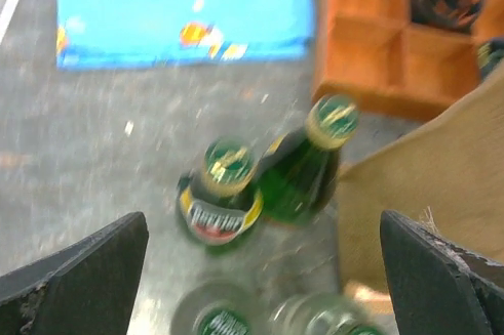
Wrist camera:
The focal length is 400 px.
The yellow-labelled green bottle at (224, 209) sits 10.7 cm from the gripper's fingertips.
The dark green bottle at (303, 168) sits 12.8 cm from the gripper's fingertips.
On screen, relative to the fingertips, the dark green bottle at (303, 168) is higher.
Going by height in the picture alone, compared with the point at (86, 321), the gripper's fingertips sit higher.
